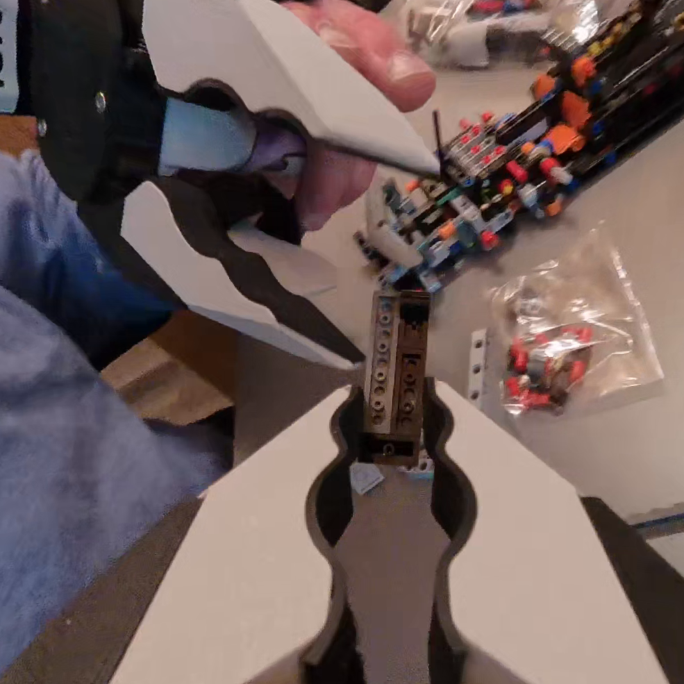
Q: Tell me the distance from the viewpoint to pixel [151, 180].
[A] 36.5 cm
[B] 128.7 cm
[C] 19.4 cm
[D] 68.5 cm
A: C
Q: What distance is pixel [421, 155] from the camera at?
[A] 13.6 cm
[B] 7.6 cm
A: A
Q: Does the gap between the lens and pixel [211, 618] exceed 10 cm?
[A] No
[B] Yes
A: A
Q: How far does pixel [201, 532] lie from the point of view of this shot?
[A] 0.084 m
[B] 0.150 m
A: A
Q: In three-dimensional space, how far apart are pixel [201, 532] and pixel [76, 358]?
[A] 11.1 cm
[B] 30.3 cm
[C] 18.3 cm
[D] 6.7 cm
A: B
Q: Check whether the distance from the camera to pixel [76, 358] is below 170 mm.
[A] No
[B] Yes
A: A
